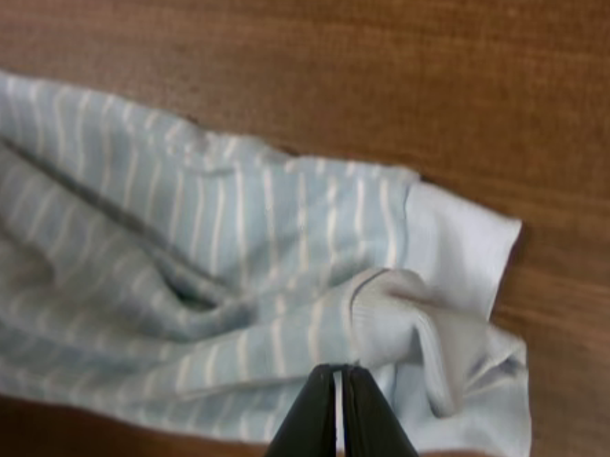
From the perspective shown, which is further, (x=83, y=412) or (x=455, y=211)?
(x=83, y=412)

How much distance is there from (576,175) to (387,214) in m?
0.059

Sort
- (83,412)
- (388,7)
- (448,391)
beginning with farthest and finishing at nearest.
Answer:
(83,412) > (388,7) > (448,391)

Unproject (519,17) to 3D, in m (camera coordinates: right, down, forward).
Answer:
(0.070, -0.068, 0.137)

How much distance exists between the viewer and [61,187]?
0.174m

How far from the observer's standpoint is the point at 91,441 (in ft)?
0.555

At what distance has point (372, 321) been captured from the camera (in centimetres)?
13.3

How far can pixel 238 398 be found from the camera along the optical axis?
0.153 metres

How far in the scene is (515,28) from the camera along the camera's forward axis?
5.39 inches

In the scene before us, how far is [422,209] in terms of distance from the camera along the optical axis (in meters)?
0.137

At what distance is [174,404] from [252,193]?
7.7cm

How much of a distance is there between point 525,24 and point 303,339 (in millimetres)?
124

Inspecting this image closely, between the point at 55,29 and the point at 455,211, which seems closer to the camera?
the point at 455,211

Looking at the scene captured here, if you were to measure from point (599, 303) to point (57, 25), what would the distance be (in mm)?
219

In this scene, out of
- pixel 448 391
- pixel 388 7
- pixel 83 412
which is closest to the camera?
pixel 448 391

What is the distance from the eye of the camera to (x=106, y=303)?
16.8cm

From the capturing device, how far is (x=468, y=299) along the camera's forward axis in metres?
0.133

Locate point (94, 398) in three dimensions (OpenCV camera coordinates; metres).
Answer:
(-0.073, 0.060, 0.164)

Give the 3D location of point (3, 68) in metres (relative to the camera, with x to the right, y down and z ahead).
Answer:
(-0.119, -0.064, 0.187)

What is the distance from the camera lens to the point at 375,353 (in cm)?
13.4

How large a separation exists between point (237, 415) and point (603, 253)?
0.128 meters

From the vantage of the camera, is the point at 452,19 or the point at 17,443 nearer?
the point at 452,19

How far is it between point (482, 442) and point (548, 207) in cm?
7.4
